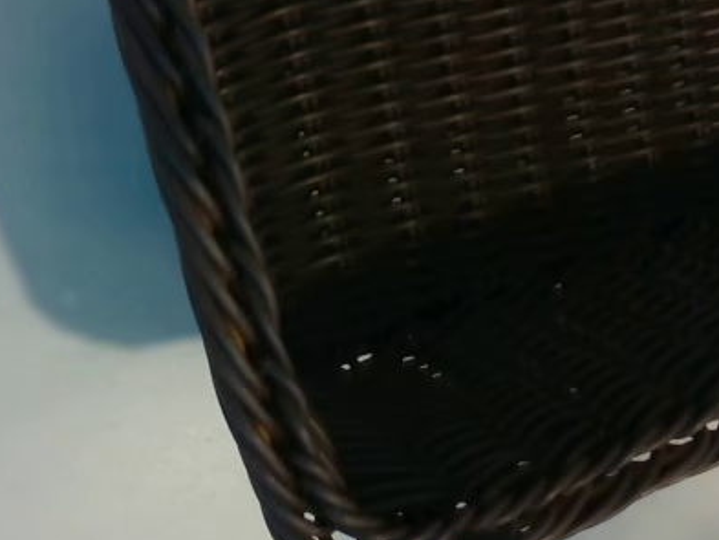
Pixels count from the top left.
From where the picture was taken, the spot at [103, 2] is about 0.19 meters away.
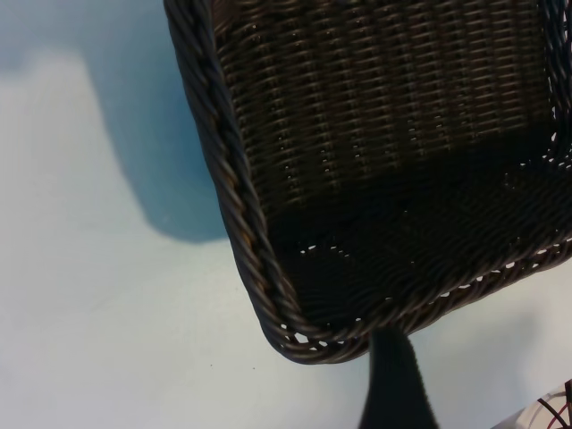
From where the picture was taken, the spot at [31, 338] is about 0.19 meters away.
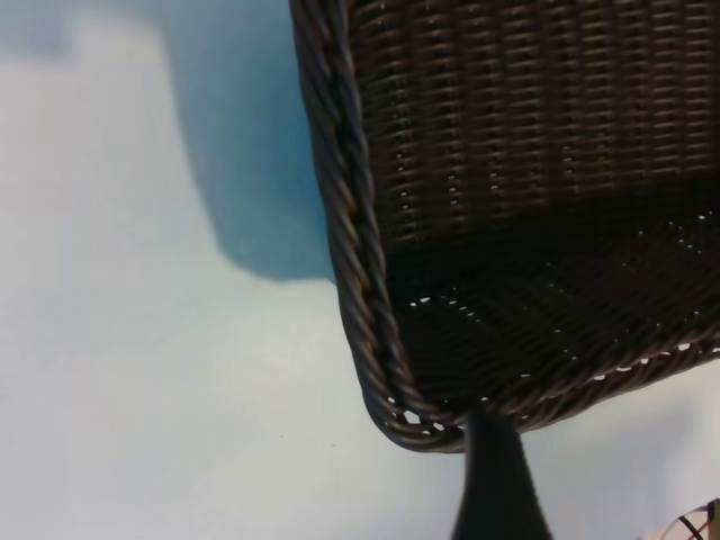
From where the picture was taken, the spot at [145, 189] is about 0.18 meters away.
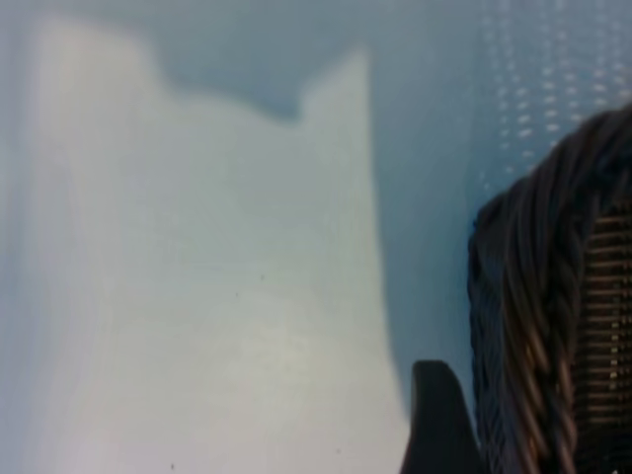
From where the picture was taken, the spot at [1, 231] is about 0.17 meters away.
